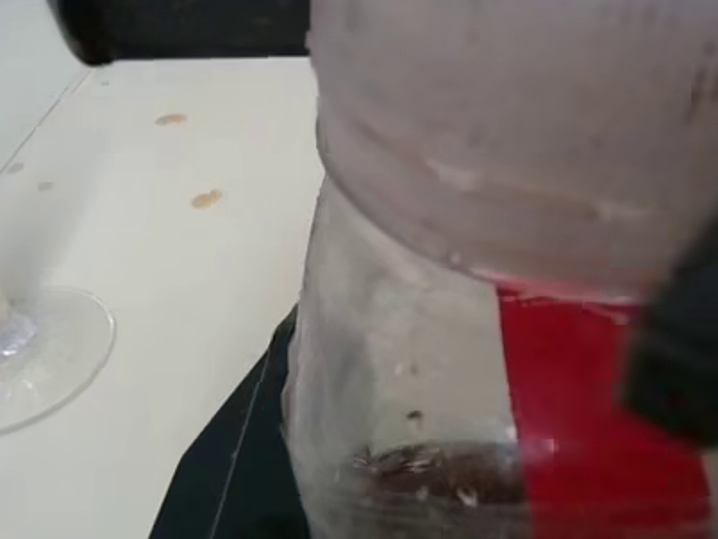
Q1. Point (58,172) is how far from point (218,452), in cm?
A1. 33.5 centimeters

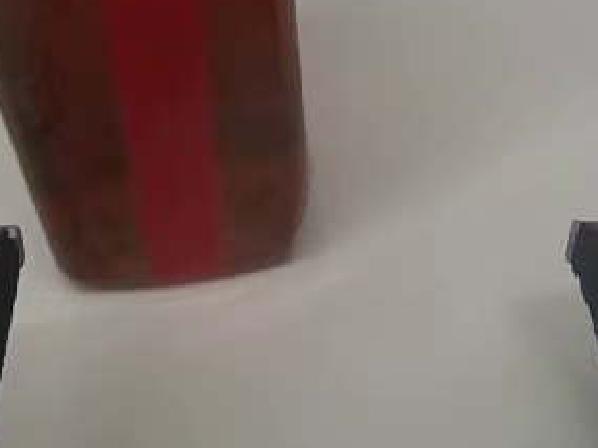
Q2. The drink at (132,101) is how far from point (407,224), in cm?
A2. 5.2 centimeters

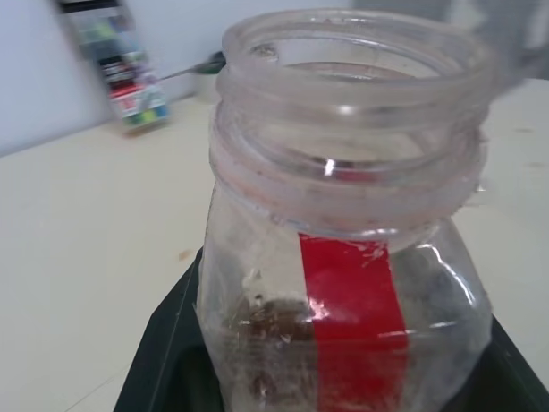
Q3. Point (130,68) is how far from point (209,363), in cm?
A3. 50.1 centimeters

